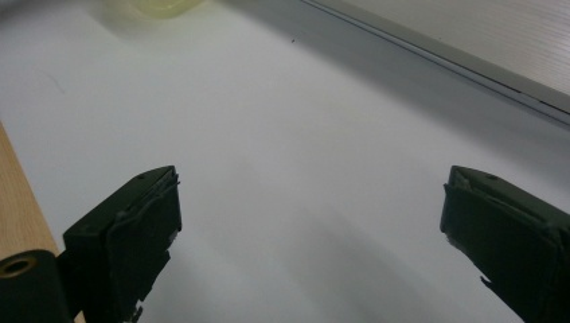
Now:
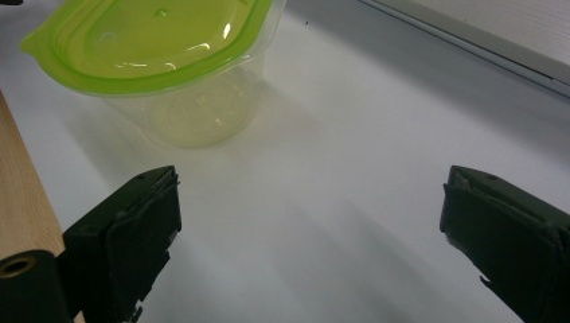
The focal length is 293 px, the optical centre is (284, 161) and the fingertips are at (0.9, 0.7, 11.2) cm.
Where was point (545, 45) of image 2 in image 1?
[513, 62]
